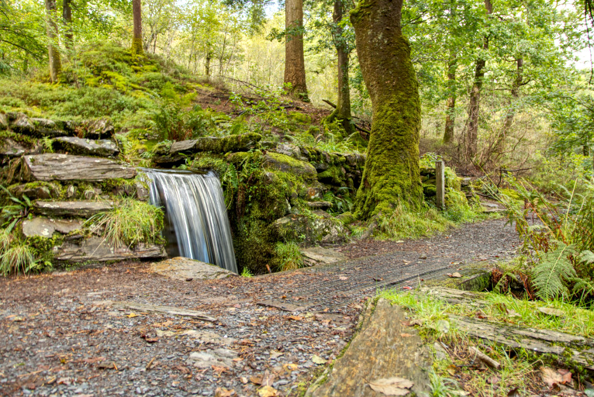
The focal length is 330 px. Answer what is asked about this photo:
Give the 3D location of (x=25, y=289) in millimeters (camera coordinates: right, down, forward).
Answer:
(-2606, 871, 3172)

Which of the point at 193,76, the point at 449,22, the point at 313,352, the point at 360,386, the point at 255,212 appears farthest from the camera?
the point at 193,76

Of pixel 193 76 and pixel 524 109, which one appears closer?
pixel 524 109

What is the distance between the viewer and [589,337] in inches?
64.0

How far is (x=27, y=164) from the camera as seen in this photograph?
4445mm

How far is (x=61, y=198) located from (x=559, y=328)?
5375 mm

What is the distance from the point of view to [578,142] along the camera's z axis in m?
11.3

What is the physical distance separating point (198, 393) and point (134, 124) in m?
10.8

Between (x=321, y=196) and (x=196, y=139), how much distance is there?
3170mm

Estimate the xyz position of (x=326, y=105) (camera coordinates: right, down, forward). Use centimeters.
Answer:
(164, -518, 1838)

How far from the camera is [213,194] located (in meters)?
6.27

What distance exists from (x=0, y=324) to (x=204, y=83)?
1574 centimetres

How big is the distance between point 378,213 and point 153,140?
22.6 feet

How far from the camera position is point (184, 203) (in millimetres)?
5676

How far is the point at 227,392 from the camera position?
1.43 m

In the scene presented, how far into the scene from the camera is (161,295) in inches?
123

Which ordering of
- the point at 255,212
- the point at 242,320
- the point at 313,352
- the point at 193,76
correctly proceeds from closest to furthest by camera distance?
1. the point at 313,352
2. the point at 242,320
3. the point at 255,212
4. the point at 193,76

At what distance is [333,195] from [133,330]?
5.95m

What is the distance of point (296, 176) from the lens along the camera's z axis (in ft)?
20.7

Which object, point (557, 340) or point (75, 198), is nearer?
point (557, 340)

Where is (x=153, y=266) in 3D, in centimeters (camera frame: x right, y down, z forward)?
(-187, 88, 430)

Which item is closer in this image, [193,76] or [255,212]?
[255,212]

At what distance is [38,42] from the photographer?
1128 cm
